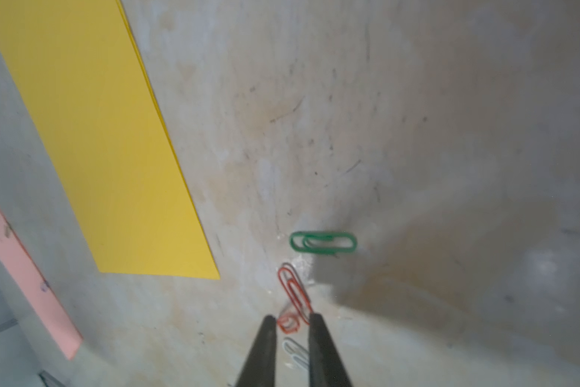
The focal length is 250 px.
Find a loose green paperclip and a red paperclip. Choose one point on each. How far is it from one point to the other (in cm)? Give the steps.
Loose green paperclip: at (323, 242), depth ≈ 9.4 cm
Red paperclip: at (294, 290), depth ≈ 10.9 cm
Offset in the image plane ≈ 2.6 cm
Depth offset = 10.9 - 9.4 = 1.5 cm
Distance = √(offset in the image plane² + depth offset²) = √(2.6² + 1.5²) = 3.0 cm
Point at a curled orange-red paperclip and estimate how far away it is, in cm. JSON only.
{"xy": [287, 321], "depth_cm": 11.7}
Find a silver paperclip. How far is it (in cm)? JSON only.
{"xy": [296, 355], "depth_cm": 12.1}
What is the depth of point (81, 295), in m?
0.261
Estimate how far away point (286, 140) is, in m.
0.089
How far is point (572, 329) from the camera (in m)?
0.065
